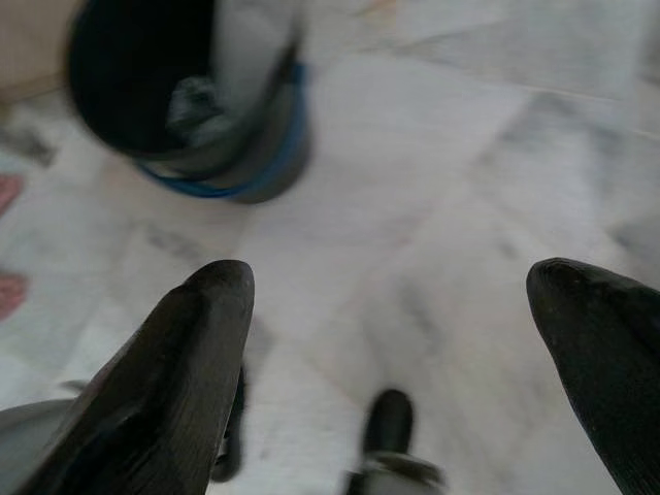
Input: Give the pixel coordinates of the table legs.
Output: I can't find the table legs in this picture.
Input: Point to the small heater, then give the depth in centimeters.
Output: The camera can't see the small heater from here.
